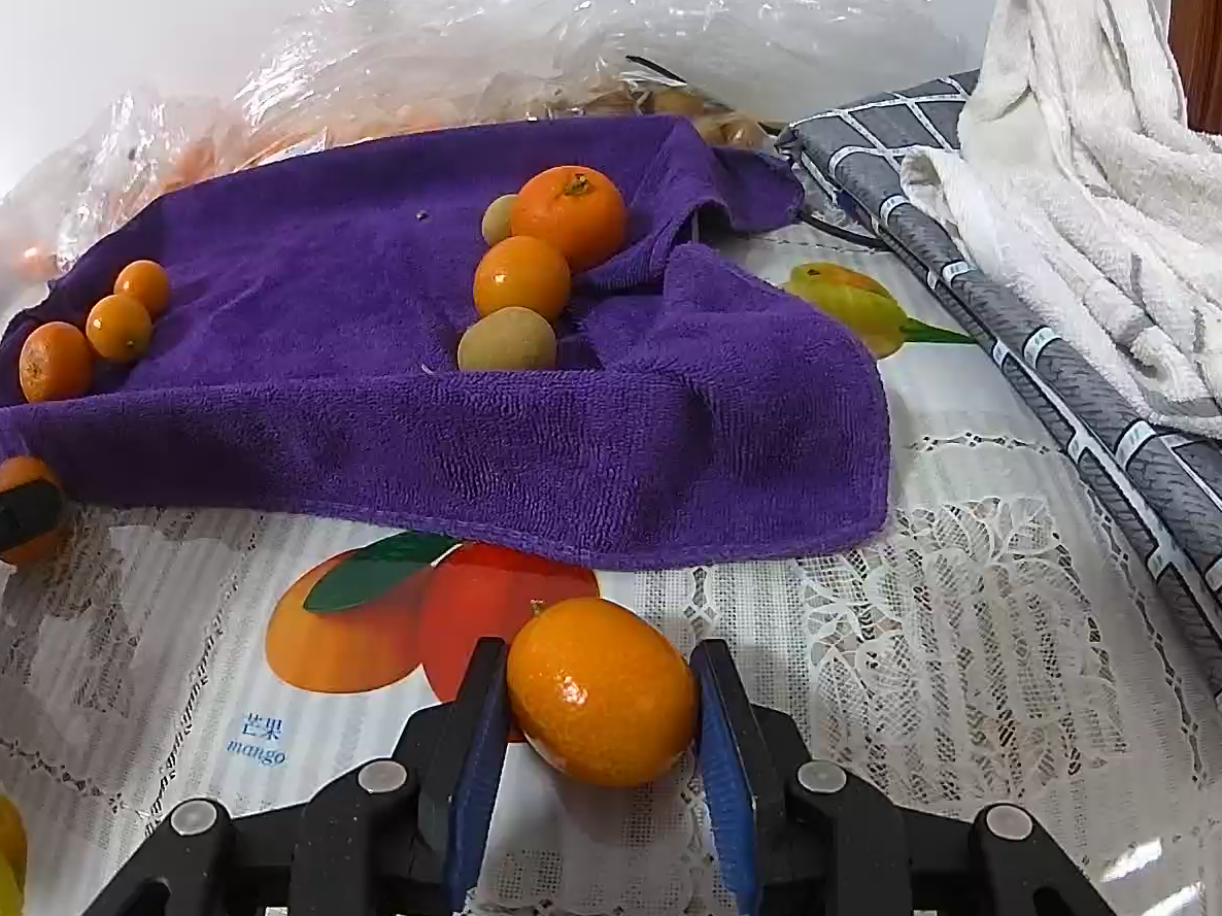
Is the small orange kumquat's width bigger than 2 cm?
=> Yes.
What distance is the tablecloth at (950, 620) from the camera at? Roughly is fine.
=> Roughly 13 cm.
